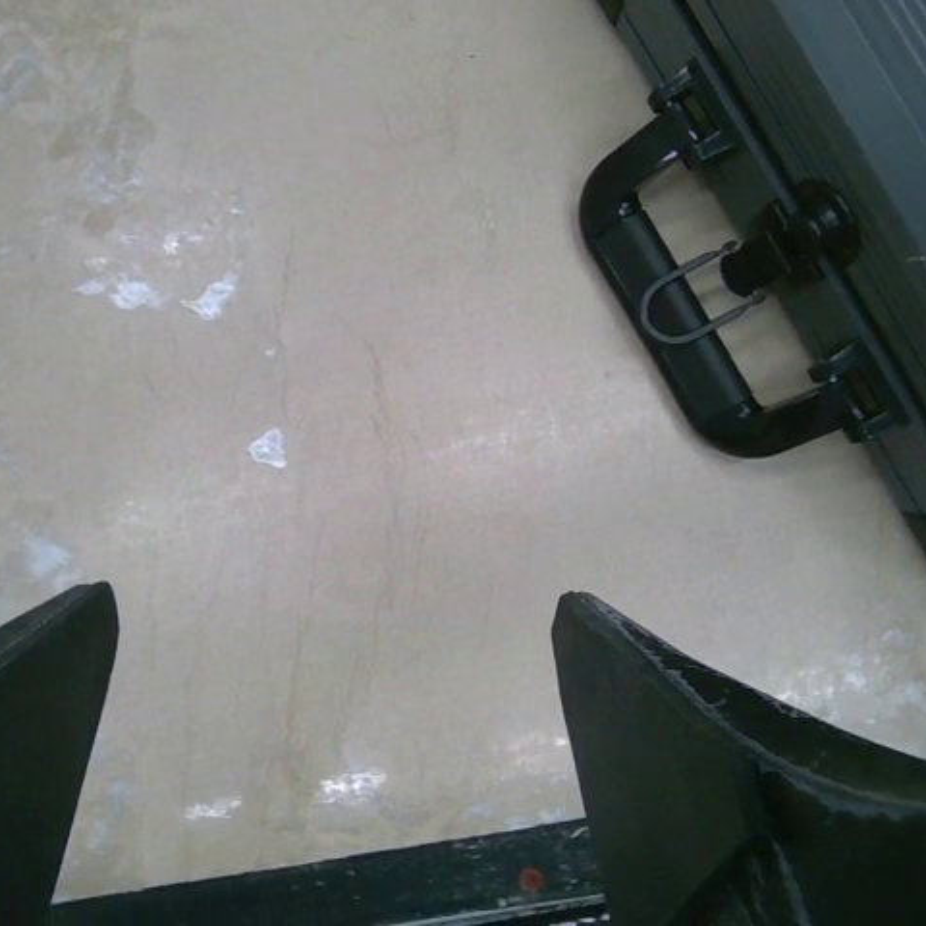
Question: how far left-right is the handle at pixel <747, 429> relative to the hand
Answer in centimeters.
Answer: 15.7 cm right

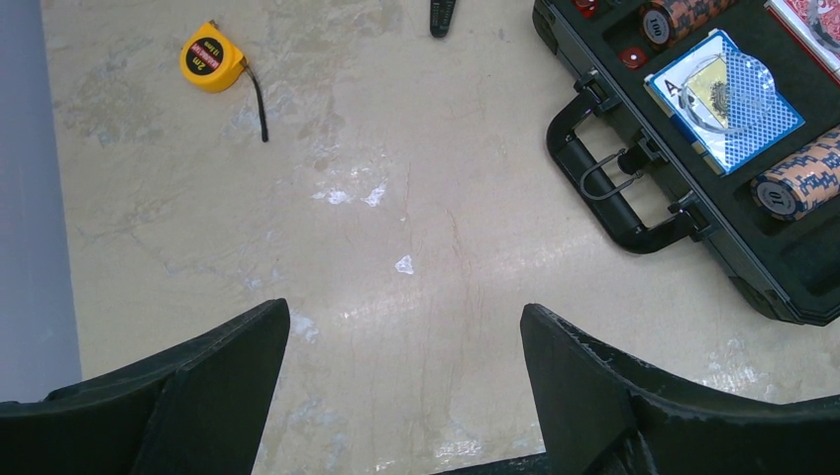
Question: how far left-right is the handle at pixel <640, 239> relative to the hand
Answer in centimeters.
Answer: 18.0 cm right

